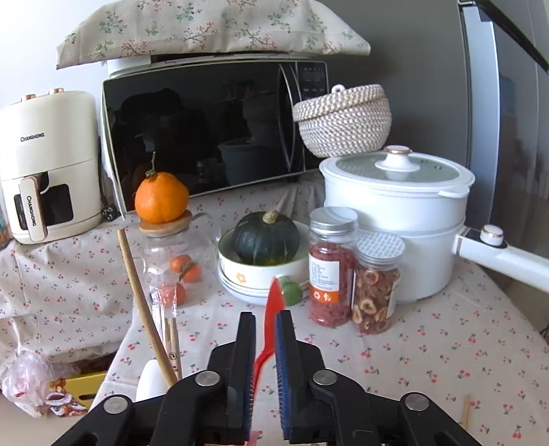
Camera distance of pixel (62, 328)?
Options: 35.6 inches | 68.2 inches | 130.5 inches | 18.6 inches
18.6 inches
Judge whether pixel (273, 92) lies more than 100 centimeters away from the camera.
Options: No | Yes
No
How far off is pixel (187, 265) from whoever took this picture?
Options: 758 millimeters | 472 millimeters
472 millimeters
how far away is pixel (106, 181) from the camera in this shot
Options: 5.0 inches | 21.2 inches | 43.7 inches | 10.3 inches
21.2 inches
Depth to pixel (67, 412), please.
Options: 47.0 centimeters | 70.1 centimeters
47.0 centimeters
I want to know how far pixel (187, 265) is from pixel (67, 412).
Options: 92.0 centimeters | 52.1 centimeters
52.1 centimeters
